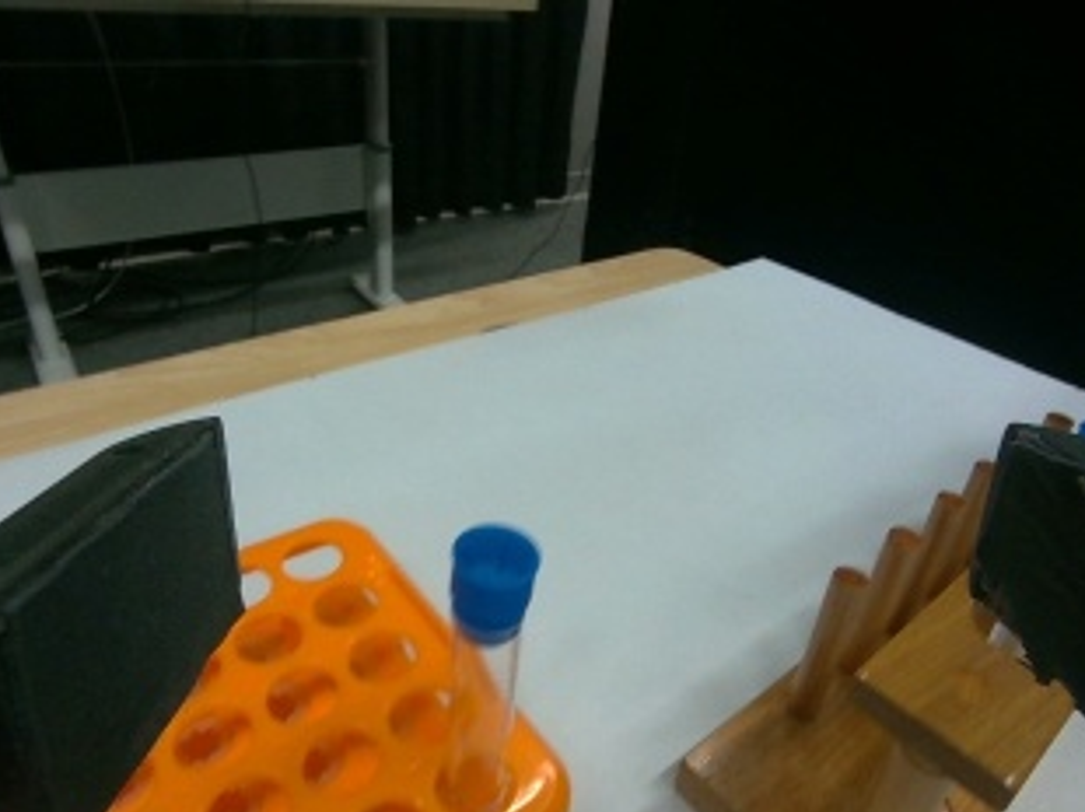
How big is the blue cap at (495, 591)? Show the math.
Actual size ≈ 2.1 cm
Endpoints: (495, 526), (495, 642)
Apparent size = 642 − 526 = 116 px
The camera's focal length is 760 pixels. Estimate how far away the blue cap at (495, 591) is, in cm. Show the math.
Depth = focal length × actual size / apparent size = 760 × 2.1 / 116 = 13.8 cm
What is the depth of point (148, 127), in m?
1.789
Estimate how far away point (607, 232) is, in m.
1.561
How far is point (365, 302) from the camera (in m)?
1.971
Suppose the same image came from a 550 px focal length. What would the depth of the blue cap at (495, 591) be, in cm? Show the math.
Depth = focal length × actual size / apparent size = 550 × 2.1 / 116 = 10.0 cm
